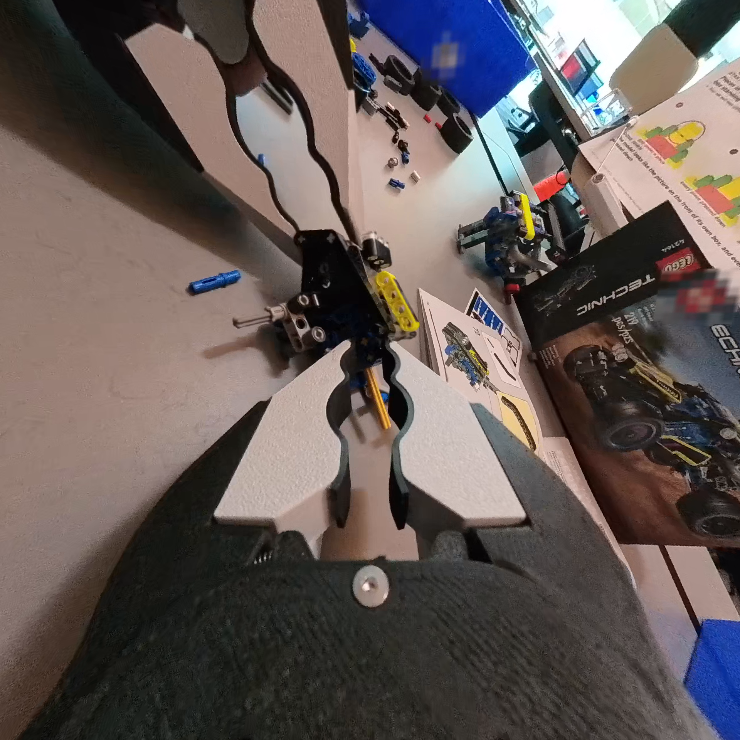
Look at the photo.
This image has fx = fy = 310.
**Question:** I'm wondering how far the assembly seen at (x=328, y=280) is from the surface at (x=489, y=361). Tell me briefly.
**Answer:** 16.0 cm

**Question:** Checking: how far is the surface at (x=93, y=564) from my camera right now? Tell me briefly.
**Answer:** Roughly 9.2 cm.

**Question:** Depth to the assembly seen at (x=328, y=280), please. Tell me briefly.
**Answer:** It's roughly 14.6 cm from the lens.

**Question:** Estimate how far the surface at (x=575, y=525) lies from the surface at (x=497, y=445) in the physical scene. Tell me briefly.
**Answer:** Straight line: 2.3 cm.

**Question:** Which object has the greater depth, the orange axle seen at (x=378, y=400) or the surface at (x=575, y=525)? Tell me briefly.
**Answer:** I think the orange axle seen at (x=378, y=400).

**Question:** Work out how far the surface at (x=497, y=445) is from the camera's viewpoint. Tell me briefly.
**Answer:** Roughly 8.0 cm.

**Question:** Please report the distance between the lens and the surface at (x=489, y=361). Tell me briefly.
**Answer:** Somewhere near 25.1 cm.

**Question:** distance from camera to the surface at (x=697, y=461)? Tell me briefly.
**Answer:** The camera is 23.3 cm from the surface at (x=697, y=461).

